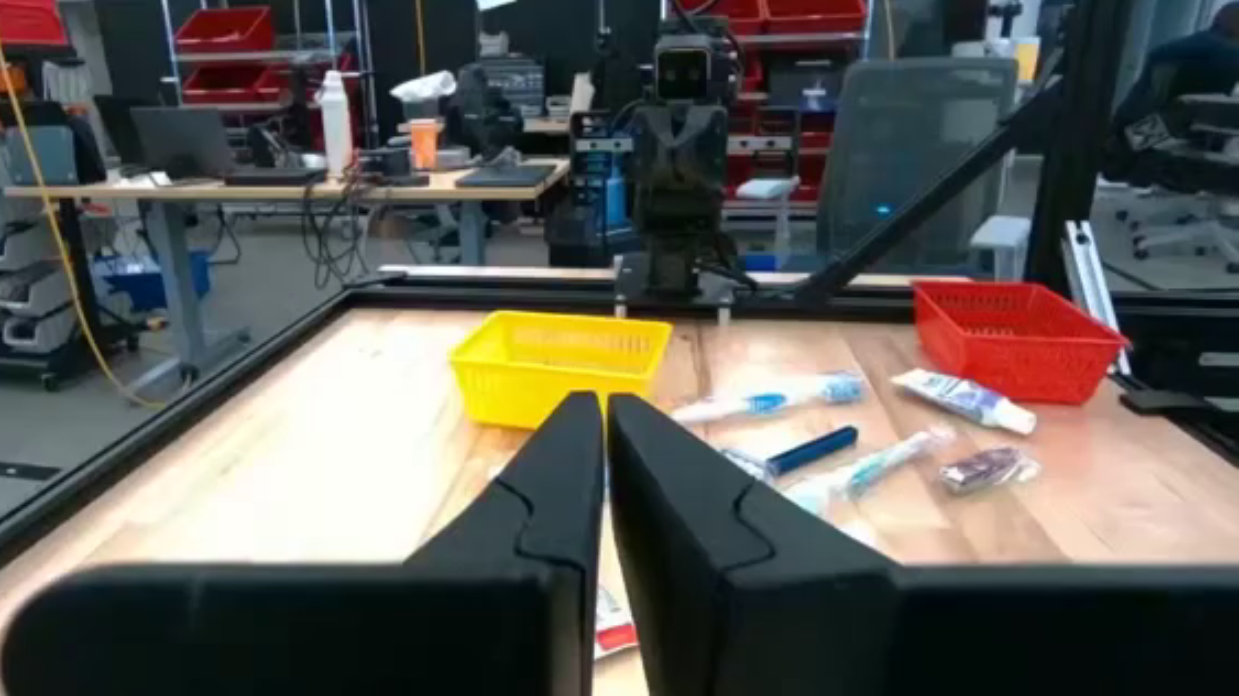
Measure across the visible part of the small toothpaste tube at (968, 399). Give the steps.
True size ≈ 9.7 cm
Edges: (905, 372), (1032, 427)
Size in the image = √((1032 − 905)² + (427 − 372)²) = 138 px
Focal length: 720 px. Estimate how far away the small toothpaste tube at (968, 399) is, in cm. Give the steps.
Depth = focal length × true size / size in the image = 720 × 9.7 / 138 = 50.6 cm
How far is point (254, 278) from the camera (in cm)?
385.4
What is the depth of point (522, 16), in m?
4.22
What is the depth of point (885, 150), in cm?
220.9
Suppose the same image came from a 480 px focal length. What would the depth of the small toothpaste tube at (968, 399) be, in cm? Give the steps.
Depth = focal length × true size / size in the image = 480 × 9.7 / 138 = 33.7 cm
